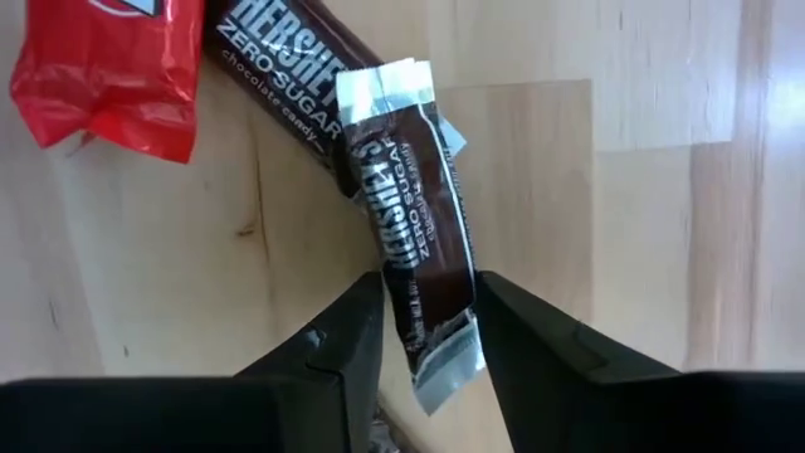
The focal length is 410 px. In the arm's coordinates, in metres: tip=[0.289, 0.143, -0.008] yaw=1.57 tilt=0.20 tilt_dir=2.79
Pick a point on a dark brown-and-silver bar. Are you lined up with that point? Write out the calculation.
Dark brown-and-silver bar: pixel (405, 233)
Going straight down, the gripper lands at: (439, 293)
Offset right in the picture: about -0.011 m
Offset up in the picture: about 0.020 m
Picture right, in the arm's axes = (cos(yaw), sin(yaw)) = (cos(1.57), sin(1.57)) = (0.001, 1.000)
Picture up, in the arm's axes = (-sin(yaw), cos(yaw)) = (-1.000, 0.001)
Move = offset right * picture right + offset up * picture up = -0.011 * (0.001, 1.000) + 0.020 * (-1.000, 0.001) = (-0.020, -0.011) m
Target = tip + move = (0.289, 0.143) + (-0.020, -0.011) = (0.269, 0.132) m
Length of the move = sqrt((-0.020)^2 + (-0.011)^2) = 0.023 m
Lined up (within 0.02 m)? 0.023 >= 0.02, so no
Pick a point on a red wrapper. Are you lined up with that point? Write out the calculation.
Red wrapper: pixel (113, 63)
Going straight down, the gripper lands at: (439, 293)
Offset right in the picture: about -0.065 m
Offset up in the picture: about 0.053 m
Picture right, in the arm's axes = (cos(yaw), sin(yaw)) = (cos(1.57), sin(1.57)) = (0.001, 1.000)
Picture up, in the arm's axes = (-sin(yaw), cos(yaw)) = (-1.000, 0.001)
Move = offset right * picture right + offset up * picture up = -0.065 * (0.001, 1.000) + 0.053 * (-1.000, 0.001) = (-0.053, -0.065) m
Target = tip + move = (0.289, 0.143) + (-0.053, -0.065) = (0.236, 0.078) m
Length of the move = sqrt((-0.053)^2 + (-0.065)^2) = 0.084 m
Lined up (within 0.02 m)? 0.084 >= 0.02, so no
